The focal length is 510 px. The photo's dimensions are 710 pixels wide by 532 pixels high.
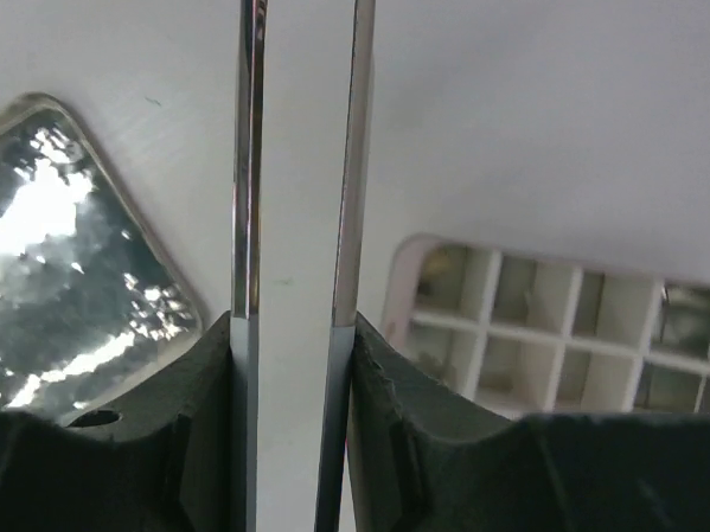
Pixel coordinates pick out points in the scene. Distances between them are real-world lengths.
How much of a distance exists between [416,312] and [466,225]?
0.082 metres

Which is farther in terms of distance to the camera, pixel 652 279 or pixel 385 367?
pixel 652 279

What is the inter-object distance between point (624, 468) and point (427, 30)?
331 millimetres

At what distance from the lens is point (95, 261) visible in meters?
0.303

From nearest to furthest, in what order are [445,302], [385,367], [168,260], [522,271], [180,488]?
[180,488] → [385,367] → [445,302] → [168,260] → [522,271]

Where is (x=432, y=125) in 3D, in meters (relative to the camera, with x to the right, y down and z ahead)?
(0.047, -0.089, 0.329)

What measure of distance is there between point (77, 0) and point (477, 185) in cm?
27.2

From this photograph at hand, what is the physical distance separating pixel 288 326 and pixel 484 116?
0.597 ft

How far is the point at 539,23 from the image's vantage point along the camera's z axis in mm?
333

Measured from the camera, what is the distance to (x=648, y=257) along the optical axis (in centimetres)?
35.7

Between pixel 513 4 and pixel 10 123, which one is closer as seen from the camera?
pixel 10 123

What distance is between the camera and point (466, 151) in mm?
334

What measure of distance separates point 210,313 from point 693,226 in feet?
1.048

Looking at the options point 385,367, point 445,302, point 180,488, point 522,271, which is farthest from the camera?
point 522,271

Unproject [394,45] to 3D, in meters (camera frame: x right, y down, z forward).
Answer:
(0.024, -0.137, 0.321)

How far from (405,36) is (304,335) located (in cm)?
19.9

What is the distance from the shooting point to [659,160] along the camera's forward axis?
0.352 m

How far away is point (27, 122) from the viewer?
11.43 inches

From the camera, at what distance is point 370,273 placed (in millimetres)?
332

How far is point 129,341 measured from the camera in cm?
31.0

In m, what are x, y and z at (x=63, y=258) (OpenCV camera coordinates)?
(-0.182, -0.004, 0.300)

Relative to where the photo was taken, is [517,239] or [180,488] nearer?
[180,488]

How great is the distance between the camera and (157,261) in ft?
1.013
